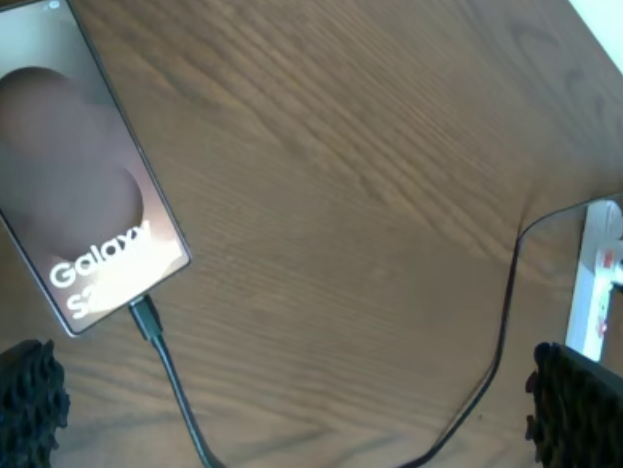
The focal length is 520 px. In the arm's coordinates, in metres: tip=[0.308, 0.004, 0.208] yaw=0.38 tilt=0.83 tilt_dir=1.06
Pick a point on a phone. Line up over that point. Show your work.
Phone: at (5, 64)
Going straight down, the gripper lands at: (29, 264)
Error right in the picture ≈ -0.013 m
Error up in the picture ≈ 0.095 m
Picture right, in the arm's axes = (cos(yaw), sin(yaw)) = (cos(0.38), sin(0.38)) = (0.929, 0.371)
Picture up, in the arm's axes = (-sin(yaw), cos(yaw)) = (-0.371, 0.929)
Move = error right × picture right + error up × picture up = -0.013 × (0.929, 0.371) + 0.095 × (-0.371, 0.929) = (-0.047, 0.083) m
Goal = tip + move = (0.308, 0.004) + (-0.047, 0.083) = (0.261, 0.087) m
Distance to move = √((-0.047)² + 0.083²) = 0.095 m
Lined up before the move (within 0.02 m)? 0.095 ≥ 0.02, so no
